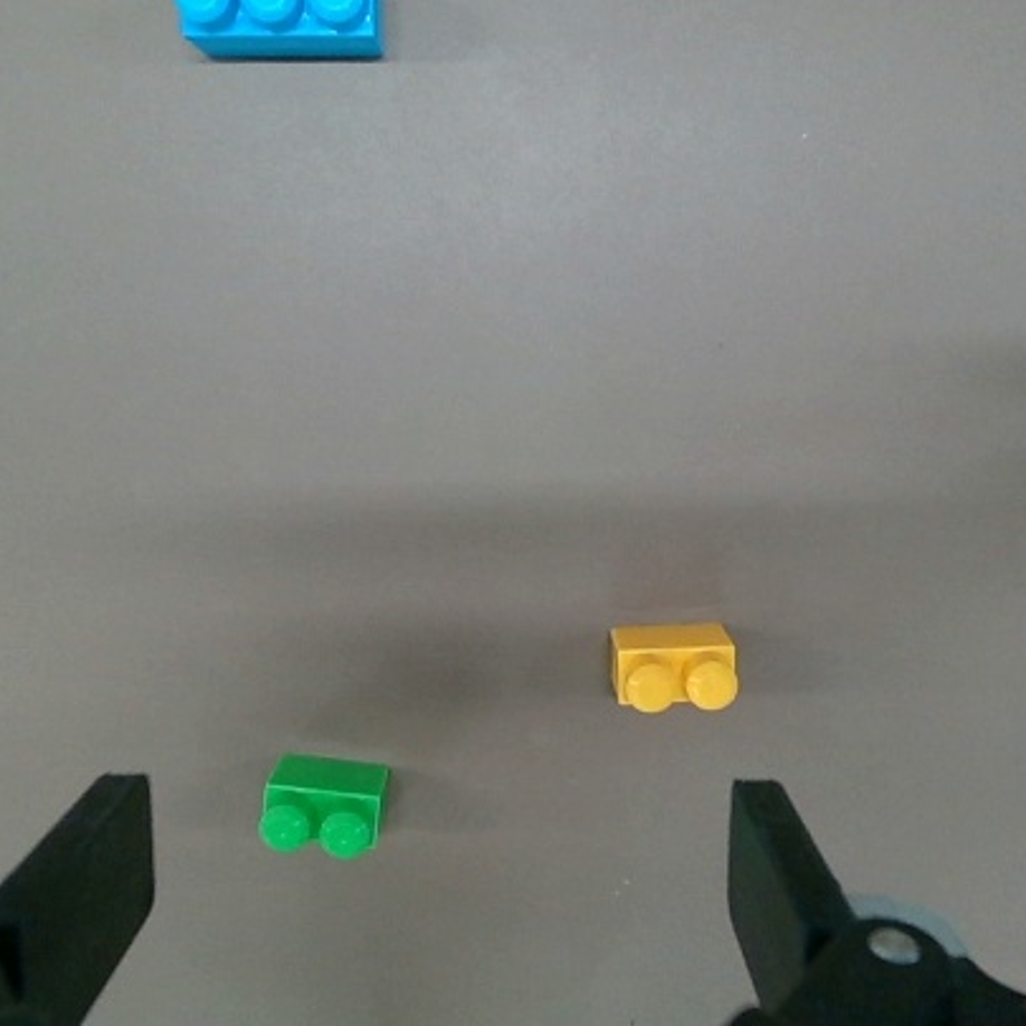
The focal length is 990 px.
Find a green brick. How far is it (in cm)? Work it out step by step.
Location: (323, 799)
Opposite edges: (263, 798), (384, 814)
Apparent span = √((384 − 263)² + (814 − 798)²) = 122 px
Real span ≈ 6.5 cm
Depth = focal length × real span ÷ apparent span = 990 × 6.5 ÷ 122 = 52.7 cm
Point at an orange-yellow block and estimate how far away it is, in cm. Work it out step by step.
Location: (665, 665)
Opposite edges: (611, 669), (735, 665)
Apparent span = √((735 − 611)² + (669 − 665)²) = 124 px
Real span ≈ 6.5 cm
Depth = focal length × real span ÷ apparent span = 990 × 6.5 ÷ 124 = 51.9 cm
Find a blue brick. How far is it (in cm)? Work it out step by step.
Location: (272, 11)
Opposite edges: (178, 10), (381, 10)
Apparent span = 381 − 178 = 203 px
Real span ≈ 9.6 cm
Depth = focal length × real span ÷ apparent span = 990 × 9.6 ÷ 203 = 46.8 cm
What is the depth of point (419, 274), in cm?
52.8
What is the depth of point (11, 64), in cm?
51.4
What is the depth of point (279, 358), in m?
0.53
